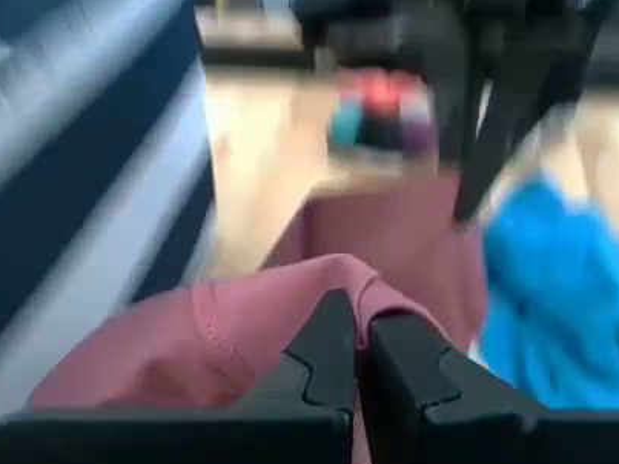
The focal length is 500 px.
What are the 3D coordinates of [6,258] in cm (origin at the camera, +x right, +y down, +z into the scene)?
(-11.8, 1.1, 19.3)

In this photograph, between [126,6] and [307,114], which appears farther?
[307,114]

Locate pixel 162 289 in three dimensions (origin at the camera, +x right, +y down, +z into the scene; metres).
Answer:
(-0.102, 0.040, 0.344)

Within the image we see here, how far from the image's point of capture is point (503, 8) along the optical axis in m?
0.206

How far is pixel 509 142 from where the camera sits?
21.0cm

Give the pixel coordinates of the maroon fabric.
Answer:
(211, 348)

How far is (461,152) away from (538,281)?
6.99 inches

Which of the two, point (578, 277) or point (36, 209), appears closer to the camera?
point (36, 209)

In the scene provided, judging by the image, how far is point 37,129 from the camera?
19.7 centimetres

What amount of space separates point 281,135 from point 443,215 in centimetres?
38.7

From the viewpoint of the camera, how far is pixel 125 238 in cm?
28.2

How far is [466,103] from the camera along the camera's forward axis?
0.709ft

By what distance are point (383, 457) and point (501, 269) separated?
1.033 ft

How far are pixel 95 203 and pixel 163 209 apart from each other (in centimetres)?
8.1

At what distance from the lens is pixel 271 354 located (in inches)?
4.59

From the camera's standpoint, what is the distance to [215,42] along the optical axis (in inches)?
28.61

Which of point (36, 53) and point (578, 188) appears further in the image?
point (578, 188)

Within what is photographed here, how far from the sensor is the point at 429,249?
0.677 feet
